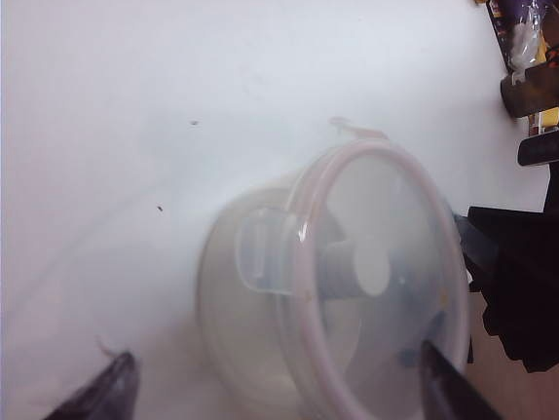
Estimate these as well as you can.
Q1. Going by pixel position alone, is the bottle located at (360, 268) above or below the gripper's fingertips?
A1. above

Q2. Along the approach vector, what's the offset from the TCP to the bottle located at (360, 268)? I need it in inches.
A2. 4.8 inches

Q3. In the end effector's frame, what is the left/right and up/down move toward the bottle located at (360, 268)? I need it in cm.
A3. 3.0 centimeters right, 7.4 centimeters down

